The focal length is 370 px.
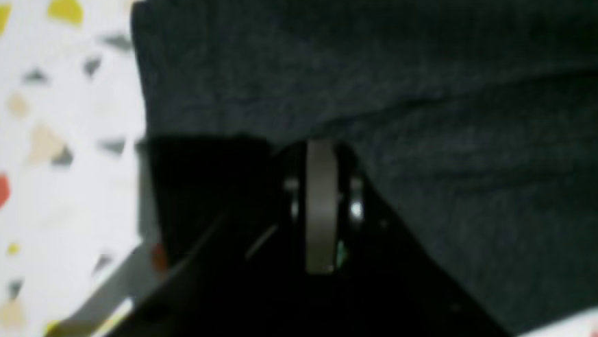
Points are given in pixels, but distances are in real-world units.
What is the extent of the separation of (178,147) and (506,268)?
117 mm

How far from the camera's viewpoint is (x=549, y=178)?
4.77 inches

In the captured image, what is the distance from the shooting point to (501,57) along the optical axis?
0.410ft

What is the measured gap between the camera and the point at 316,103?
12.7 centimetres

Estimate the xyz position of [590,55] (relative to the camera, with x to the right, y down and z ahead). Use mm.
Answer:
(99, -38, 123)

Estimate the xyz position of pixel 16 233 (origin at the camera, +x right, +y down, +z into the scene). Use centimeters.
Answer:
(-9.1, 2.1, 12.3)

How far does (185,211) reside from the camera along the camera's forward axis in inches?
4.84

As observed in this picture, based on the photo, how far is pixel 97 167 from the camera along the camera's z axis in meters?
0.12

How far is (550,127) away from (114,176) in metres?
0.15

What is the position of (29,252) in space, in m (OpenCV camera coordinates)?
(-0.087, 0.027, 0.122)

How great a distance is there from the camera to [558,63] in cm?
12.4

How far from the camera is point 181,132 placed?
4.98 inches

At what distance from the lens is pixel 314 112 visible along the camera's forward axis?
12.7 cm

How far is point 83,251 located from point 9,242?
0.03 m

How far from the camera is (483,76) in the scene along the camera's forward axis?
0.415 feet

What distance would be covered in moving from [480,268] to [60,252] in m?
0.14

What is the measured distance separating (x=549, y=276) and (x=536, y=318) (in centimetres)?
1.4

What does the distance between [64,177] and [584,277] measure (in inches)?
6.87
